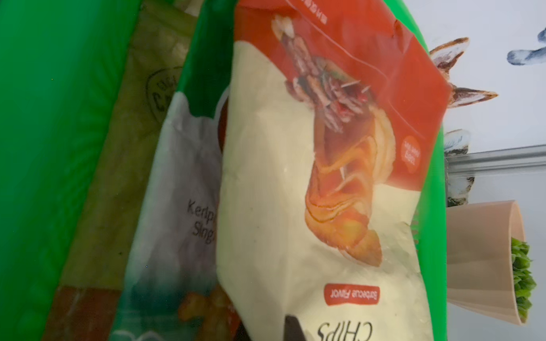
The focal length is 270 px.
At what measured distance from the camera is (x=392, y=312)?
0.452 ft

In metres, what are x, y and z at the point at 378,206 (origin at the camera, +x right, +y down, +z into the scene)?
(0.063, 0.020, 0.157)

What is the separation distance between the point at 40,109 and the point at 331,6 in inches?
4.60

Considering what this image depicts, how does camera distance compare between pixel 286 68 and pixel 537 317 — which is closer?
pixel 286 68

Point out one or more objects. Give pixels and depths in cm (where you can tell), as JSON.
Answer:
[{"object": "tan bag", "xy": [130, 153], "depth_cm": 11.8}, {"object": "green-and-white bag", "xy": [179, 215]}]

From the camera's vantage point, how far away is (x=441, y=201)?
0.222m

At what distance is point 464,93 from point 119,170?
501 millimetres

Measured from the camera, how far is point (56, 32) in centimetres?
6.4

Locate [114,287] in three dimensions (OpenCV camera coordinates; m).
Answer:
(-0.060, 0.042, 0.100)

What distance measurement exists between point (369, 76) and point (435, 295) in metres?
0.166

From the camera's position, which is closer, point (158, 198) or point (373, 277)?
point (158, 198)

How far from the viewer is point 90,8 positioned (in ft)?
0.233

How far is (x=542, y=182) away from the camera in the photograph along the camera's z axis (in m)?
0.507

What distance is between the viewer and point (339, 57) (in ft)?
0.421

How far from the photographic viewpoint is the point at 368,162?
5.81 inches

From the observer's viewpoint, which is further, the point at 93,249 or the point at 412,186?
the point at 412,186

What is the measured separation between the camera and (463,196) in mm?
596

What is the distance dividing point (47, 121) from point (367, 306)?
0.453 feet
